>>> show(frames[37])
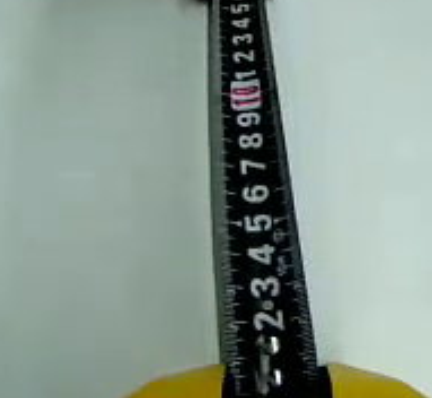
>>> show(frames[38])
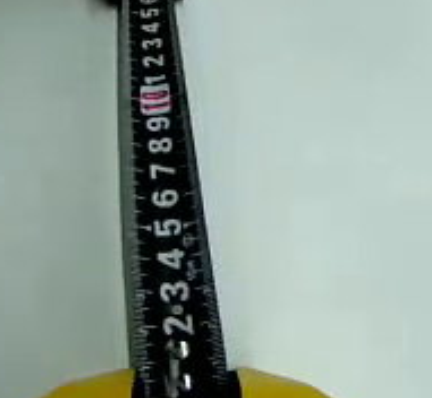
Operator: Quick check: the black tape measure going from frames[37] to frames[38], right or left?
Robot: Left.
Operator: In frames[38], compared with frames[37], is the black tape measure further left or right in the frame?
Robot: Left.
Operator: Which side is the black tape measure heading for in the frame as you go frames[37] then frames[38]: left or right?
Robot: Left.
